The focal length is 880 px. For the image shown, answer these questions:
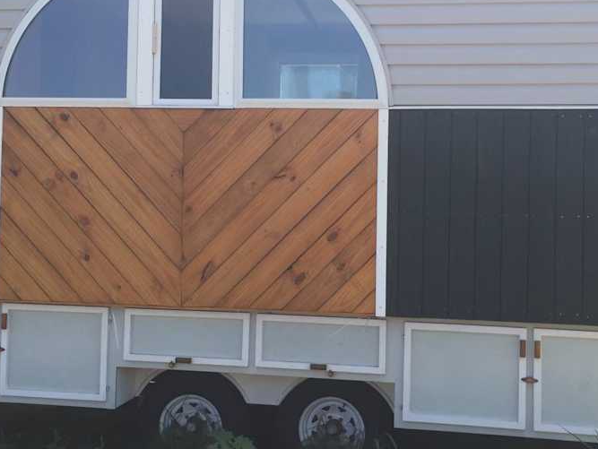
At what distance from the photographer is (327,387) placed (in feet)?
17.3

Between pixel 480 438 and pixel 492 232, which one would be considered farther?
pixel 480 438

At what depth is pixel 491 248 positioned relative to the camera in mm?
4890

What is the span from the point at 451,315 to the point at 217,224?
1424mm

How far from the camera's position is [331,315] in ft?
16.5

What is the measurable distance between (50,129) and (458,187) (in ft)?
8.00

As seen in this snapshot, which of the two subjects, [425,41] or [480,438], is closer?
[425,41]

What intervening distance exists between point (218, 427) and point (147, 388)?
0.51 meters

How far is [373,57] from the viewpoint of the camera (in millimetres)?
4965

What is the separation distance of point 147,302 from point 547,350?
2277 millimetres

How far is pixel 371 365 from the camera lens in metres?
5.06

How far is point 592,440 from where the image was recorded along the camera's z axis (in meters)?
4.88

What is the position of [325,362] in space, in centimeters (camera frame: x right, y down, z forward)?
(15, 78, 510)

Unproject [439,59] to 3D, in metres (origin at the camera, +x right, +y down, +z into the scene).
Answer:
(0.79, -0.93, 4.90)

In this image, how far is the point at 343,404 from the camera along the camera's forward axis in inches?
209

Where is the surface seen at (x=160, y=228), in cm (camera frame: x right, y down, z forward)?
(-81, 2, 519)

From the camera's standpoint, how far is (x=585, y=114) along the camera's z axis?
4763 mm

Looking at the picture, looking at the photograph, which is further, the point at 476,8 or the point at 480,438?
the point at 480,438

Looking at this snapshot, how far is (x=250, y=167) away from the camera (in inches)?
200

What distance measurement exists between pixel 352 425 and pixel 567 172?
1.93 m

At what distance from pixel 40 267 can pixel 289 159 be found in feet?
5.34
